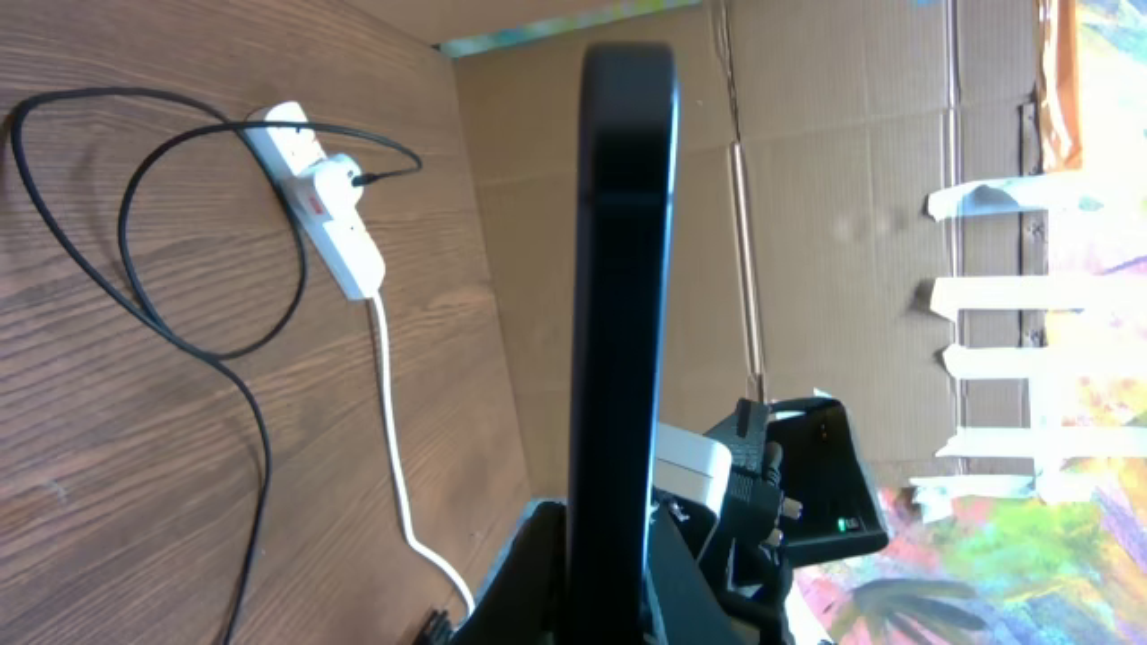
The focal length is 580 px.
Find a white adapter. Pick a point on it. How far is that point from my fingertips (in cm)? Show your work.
Where the fingertips would meet: at (569, 530), depth ≈ 9.5 cm
White adapter: at (312, 178), depth ≈ 52.7 cm
Forward = object depth - fingertip depth = 52.7 - 9.5 = 43.2 cm
Right of the fingertips ≈ -23.8 cm
Down from the fingertips ≈ -16.7 cm
Total distance = √(forward² + right² + down²) = √(43.2² + (-23.8)² + (-16.7)²) = 52.1 cm
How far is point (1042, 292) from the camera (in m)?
0.87
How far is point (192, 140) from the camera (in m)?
0.46
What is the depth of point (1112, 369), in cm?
87.5
